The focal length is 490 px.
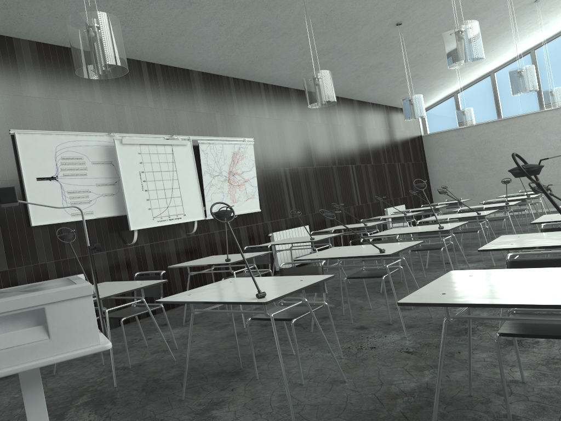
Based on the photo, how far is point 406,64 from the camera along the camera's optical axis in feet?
33.5

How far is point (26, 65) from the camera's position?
5162 mm

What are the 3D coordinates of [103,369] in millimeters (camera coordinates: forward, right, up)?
(4019, -1461, -1312)

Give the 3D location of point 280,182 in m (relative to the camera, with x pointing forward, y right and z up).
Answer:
(8.38, 0.00, 0.49)

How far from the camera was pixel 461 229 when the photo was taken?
6.94m

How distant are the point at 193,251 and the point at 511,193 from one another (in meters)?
9.58

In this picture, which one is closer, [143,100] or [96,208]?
[96,208]

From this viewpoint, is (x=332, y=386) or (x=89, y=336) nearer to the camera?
(x=89, y=336)

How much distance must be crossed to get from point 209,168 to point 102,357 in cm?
335

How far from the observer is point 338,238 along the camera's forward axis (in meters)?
9.66

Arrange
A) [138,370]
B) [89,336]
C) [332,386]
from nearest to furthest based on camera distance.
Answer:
[89,336], [332,386], [138,370]

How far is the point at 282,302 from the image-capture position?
11.6ft

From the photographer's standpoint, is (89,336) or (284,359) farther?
(284,359)

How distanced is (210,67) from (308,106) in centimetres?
213

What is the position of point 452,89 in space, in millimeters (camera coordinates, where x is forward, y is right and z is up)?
(13274, 4708, 3315)

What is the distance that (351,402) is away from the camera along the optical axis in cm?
270

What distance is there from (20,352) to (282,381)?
1.74 meters

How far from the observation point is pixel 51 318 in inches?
75.1

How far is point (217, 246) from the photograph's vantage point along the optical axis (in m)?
6.99

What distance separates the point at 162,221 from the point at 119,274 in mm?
807

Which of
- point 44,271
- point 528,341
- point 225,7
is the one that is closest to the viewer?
point 528,341

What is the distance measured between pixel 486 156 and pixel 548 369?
11.3 meters

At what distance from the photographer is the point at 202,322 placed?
5224 millimetres
